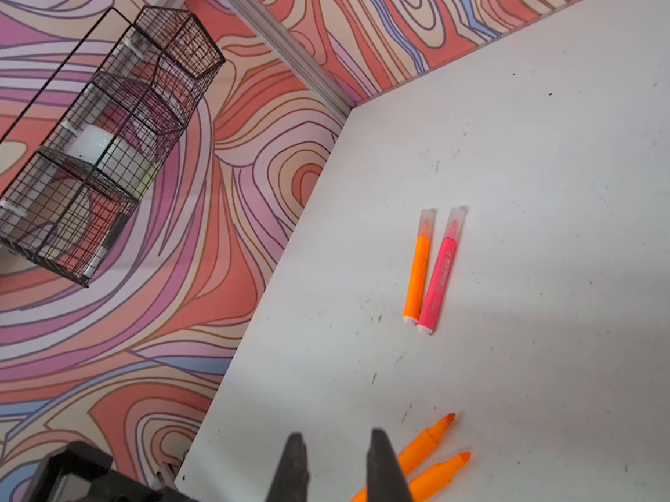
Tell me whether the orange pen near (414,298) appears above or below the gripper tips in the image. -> above
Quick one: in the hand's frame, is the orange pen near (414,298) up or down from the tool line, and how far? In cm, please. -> down by 15.6 centimetres
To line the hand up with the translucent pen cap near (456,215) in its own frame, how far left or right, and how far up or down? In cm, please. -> right by 13.3 centimetres; down by 9.3 centimetres
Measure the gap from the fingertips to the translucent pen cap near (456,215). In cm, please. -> 37.5 centimetres
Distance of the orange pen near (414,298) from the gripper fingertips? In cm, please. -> 32.9 centimetres
